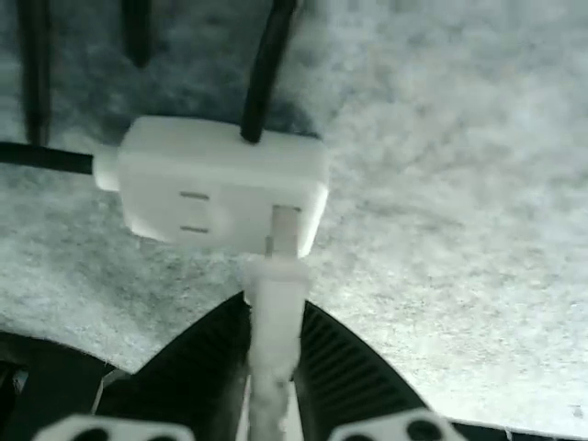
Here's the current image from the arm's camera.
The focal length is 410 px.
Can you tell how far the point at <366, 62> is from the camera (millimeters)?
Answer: 88
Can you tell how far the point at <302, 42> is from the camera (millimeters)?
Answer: 86
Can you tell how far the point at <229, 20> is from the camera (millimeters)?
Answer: 83
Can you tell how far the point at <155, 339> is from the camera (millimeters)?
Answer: 211
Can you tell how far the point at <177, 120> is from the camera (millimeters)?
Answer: 100
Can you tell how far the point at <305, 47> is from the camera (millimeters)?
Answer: 86
